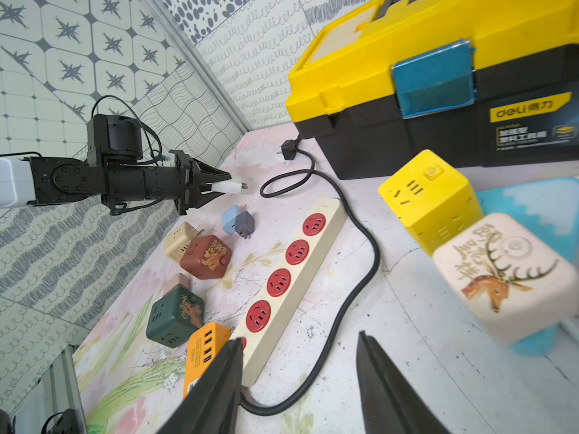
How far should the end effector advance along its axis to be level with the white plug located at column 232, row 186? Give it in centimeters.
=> 41.2 centimeters
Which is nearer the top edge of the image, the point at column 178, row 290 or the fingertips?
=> the point at column 178, row 290
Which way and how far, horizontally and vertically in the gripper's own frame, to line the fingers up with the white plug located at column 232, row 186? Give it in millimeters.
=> left 137 millimeters, down 93 millimeters
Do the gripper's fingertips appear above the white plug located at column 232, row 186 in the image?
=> no
